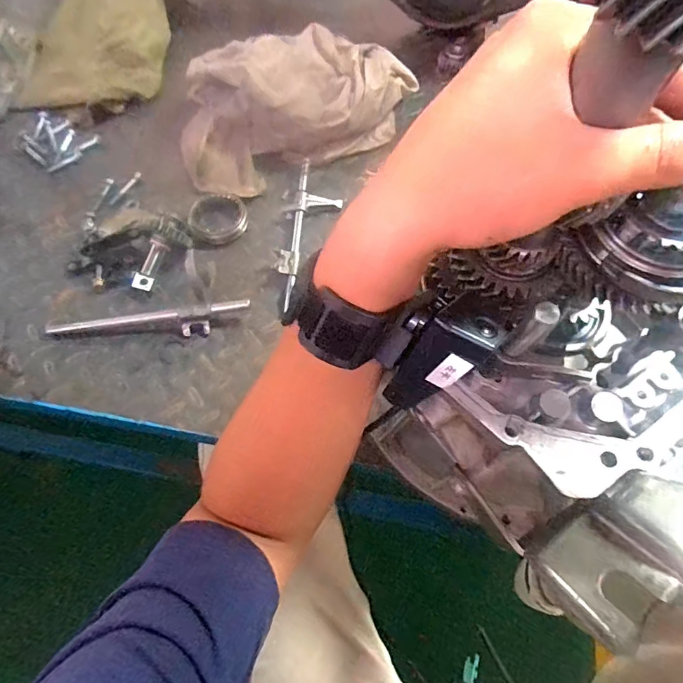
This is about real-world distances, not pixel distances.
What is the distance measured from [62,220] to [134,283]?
14.5 centimetres

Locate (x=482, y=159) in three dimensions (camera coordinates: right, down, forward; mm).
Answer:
(50, -64, 159)

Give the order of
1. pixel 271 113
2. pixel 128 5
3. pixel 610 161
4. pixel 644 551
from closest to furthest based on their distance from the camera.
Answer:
pixel 610 161
pixel 644 551
pixel 271 113
pixel 128 5

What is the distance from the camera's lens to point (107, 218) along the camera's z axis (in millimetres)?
542

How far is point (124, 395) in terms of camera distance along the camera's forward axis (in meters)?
0.466

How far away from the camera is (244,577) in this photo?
26.3 centimetres

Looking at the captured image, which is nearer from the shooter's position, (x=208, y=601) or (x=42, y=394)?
(x=208, y=601)

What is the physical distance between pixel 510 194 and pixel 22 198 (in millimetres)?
601

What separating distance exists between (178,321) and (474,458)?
34.0cm

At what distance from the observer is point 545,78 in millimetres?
157

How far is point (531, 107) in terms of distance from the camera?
155mm

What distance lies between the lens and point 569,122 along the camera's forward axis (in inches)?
6.07

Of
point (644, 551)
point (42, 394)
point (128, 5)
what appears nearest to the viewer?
point (644, 551)

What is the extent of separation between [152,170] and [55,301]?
0.651 feet

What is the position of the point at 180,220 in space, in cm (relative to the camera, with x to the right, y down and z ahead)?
(-18.3, -13.8, 51.7)

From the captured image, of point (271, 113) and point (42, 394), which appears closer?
point (42, 394)

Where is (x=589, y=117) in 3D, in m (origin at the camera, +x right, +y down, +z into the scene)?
(0.089, -0.080, 0.162)

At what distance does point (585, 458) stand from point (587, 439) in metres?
0.012

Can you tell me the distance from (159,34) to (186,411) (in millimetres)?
558

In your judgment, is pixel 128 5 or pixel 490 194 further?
pixel 128 5

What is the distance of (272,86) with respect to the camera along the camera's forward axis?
54.2cm

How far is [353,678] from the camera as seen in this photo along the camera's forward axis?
374 millimetres

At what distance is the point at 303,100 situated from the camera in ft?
1.780
